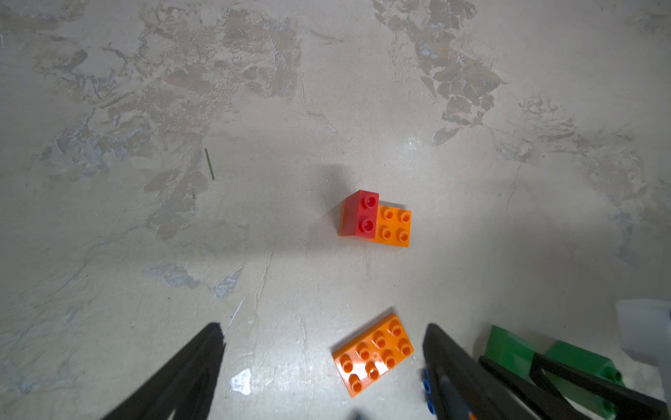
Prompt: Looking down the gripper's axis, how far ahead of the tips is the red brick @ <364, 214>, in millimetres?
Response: 90 mm.

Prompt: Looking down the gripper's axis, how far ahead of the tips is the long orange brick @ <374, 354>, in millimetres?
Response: 57 mm.

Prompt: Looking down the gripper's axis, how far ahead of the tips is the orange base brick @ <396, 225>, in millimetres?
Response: 113 mm.

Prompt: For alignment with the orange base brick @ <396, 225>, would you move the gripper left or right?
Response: Right.

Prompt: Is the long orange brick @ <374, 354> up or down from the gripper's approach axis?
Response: Down.

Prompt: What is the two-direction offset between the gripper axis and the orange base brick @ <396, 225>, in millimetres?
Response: Right 63 mm / down 21 mm.

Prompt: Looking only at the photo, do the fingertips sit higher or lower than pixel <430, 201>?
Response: Lower.

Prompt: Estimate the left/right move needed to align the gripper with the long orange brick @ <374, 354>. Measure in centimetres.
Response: Right 4.1 cm.

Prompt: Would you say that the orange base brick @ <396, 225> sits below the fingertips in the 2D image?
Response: No.

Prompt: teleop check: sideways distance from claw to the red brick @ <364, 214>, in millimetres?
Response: Right 30 mm.

